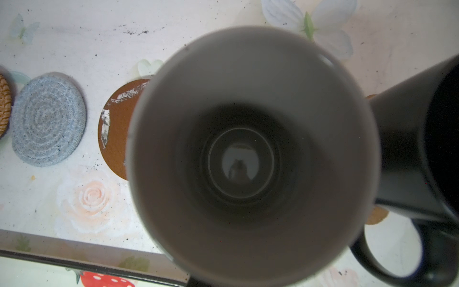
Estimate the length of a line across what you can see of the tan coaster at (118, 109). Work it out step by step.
Actual span ≈ 9.2 cm
Edges: (109, 166), (127, 83)
Span in the image = √((127 - 109)² + (166 - 83)²) = 85 px
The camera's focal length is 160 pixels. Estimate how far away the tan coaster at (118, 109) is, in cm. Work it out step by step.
Depth = focal length × actual span / span in the image = 160 × 9.2 / 85 = 17.3 cm
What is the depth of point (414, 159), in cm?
6.9
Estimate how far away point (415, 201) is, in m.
0.076
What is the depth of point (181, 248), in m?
0.056
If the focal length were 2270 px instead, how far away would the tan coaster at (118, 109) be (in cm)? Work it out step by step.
Depth = focal length × actual span / span in the image = 2270 × 9.2 / 85 = 245.7 cm
